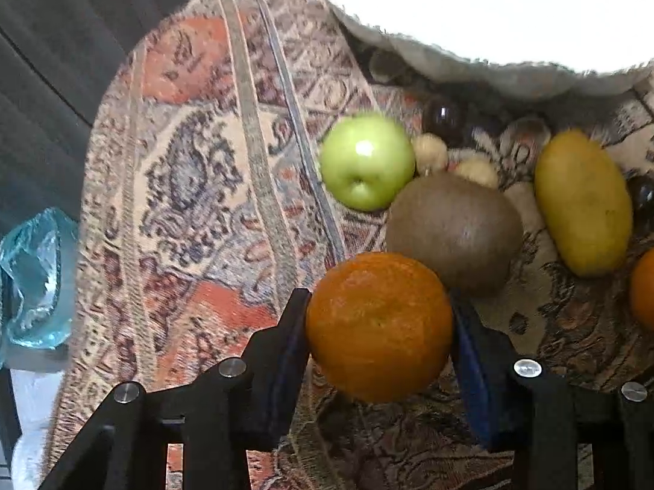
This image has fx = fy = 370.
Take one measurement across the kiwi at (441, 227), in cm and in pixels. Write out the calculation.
True size ≈ 5.8 cm
Opposite edges: (390, 208), (515, 255)
Size in pixels = √((515 - 390)² + (255 - 208)²) = 134 px
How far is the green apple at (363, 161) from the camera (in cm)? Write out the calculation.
True size ≈ 4.8 cm
Opposite edges: (334, 196), (397, 123)
Size in pixels = √((397 - 334)² + (196 - 123)²) = 96 px
Depth = focal length · true size / size in pixels = 370 · 4.8 / 96 = 18.5 cm
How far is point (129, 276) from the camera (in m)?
0.195
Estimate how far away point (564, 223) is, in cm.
16.3
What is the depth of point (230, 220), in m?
0.206
